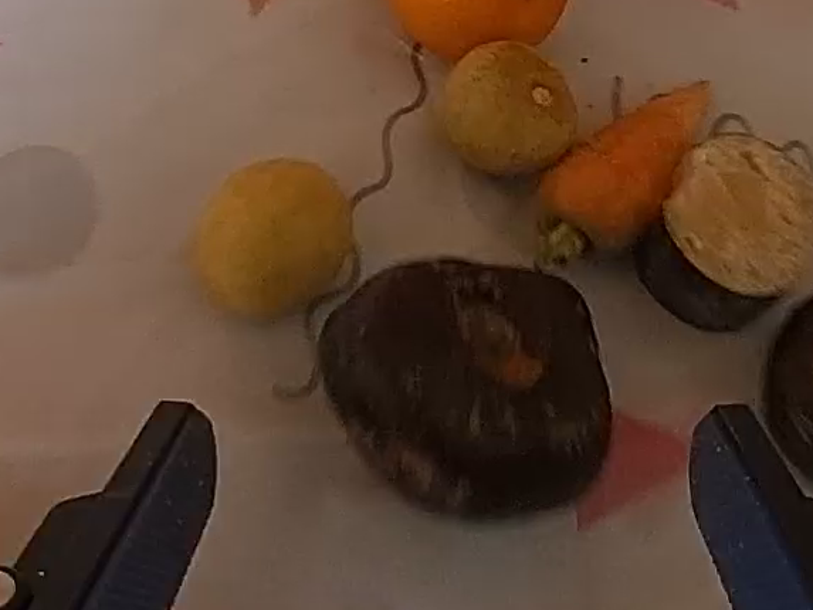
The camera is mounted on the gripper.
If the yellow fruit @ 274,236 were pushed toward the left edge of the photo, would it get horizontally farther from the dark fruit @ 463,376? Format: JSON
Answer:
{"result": "yes"}
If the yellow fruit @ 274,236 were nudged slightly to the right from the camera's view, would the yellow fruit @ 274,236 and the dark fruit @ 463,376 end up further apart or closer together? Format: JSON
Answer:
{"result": "closer together"}
